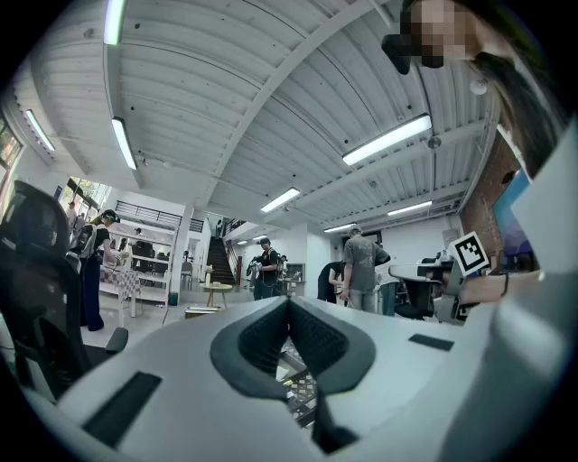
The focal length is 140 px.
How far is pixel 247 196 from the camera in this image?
3385 mm

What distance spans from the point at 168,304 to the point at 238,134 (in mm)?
3630

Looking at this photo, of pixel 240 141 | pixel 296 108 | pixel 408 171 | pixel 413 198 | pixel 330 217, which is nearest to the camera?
pixel 296 108

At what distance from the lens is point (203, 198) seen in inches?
128.90

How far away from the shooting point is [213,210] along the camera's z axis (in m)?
3.715

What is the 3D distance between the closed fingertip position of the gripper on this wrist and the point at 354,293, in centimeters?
169.9

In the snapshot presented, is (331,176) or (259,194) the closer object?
(331,176)

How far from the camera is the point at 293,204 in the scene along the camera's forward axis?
3510mm

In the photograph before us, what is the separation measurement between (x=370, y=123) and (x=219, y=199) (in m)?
3.771

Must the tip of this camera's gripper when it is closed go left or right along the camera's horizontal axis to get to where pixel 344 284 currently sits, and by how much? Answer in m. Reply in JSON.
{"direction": "right", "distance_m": 0.686}

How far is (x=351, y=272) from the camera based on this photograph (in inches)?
60.14

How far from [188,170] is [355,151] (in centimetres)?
282.5

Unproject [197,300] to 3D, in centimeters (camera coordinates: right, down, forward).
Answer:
(-235.7, 181.9, 295.3)

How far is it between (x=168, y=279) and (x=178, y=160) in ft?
7.885

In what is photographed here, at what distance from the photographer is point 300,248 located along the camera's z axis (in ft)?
15.407

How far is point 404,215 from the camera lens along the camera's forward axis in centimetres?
368.8

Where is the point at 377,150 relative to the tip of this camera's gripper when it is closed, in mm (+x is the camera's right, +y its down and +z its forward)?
(1123, -1075, 1284)

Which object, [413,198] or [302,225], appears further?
[302,225]

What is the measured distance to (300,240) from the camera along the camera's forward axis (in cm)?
477.0

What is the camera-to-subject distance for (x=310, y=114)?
1.390 meters

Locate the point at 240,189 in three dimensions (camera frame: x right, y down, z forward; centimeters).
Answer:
(-102.4, -91.3, 281.9)

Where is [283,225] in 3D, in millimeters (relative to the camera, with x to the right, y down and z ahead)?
(-169, -209, 5095)

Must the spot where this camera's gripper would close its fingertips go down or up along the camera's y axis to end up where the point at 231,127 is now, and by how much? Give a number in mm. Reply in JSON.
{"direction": "up", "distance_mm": 1492}

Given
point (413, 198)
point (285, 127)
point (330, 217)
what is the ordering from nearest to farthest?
point (285, 127) < point (413, 198) < point (330, 217)

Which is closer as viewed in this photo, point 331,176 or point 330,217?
point 331,176

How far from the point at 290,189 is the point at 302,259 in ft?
9.197

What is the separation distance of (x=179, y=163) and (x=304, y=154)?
7.738 ft
